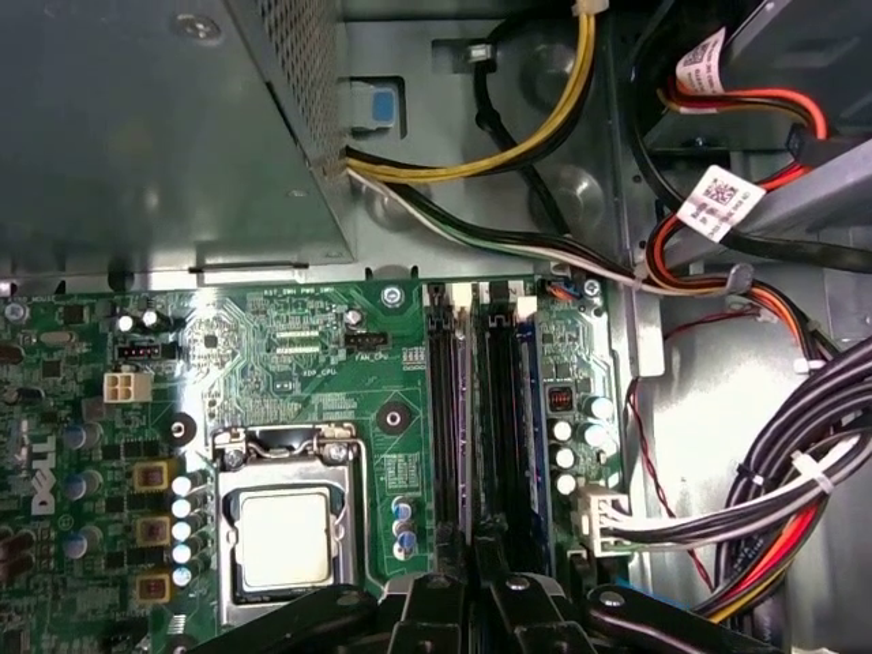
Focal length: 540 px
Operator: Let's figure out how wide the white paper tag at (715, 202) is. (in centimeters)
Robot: 1.3 cm
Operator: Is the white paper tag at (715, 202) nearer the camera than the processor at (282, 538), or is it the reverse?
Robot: the white paper tag
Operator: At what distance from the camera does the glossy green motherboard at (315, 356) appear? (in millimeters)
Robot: 193 mm
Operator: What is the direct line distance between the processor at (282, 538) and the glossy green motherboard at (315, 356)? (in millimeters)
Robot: 63 mm
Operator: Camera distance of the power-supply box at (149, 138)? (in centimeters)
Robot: 9.7 cm
